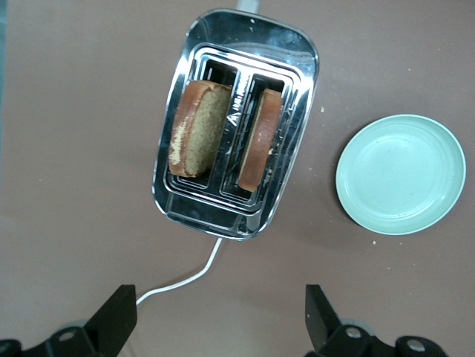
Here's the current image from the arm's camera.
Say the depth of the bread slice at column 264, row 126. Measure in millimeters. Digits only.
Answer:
267
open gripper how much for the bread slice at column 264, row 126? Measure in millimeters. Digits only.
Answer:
21
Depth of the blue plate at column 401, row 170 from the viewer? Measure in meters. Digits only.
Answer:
0.474
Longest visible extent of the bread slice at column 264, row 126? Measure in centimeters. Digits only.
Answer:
10.3
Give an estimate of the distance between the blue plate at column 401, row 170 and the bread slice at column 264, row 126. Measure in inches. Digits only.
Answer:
12.7
